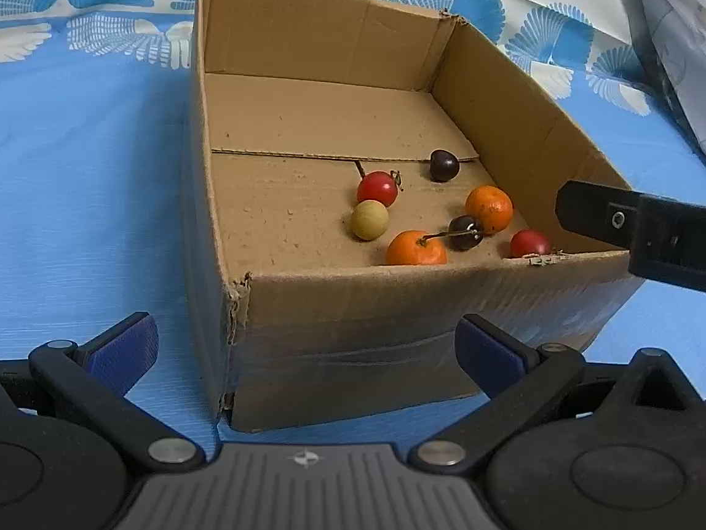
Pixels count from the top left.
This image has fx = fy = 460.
[request] From the camera's view, is the claim 'the orange fruit @ column 487, row 202 is not left of the red fruit @ column 378, row 186' mistaken? Return JSON.
[reply] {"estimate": "no"}
[request] To keep a napkin apart from the orange fruit @ column 487, row 202, which side of the photo, left or right, should it be placed on? Return JSON.
[reply] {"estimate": "left"}
